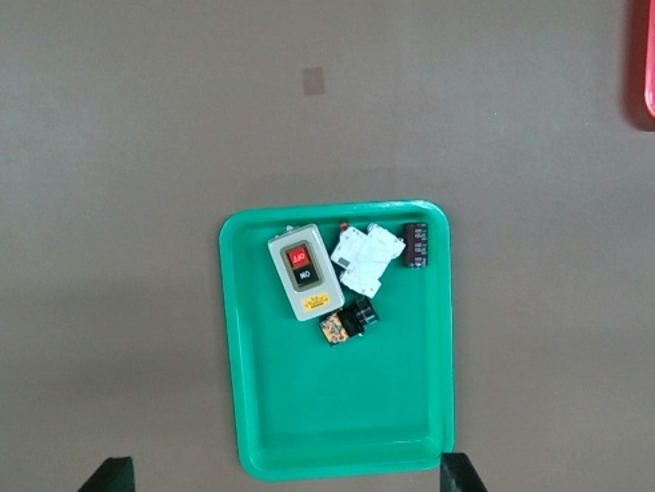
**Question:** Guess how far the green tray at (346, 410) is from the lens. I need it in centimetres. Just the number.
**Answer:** 63.9

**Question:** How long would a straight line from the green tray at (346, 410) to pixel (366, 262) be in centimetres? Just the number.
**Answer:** 19.5

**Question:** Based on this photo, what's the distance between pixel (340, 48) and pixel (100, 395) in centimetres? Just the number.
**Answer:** 50.5

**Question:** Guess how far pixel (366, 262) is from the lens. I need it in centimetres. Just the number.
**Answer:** 58.8

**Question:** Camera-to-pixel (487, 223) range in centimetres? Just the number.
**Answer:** 62.2

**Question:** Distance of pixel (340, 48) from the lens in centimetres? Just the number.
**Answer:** 59.3

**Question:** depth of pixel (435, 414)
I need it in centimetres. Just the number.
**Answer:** 63.7

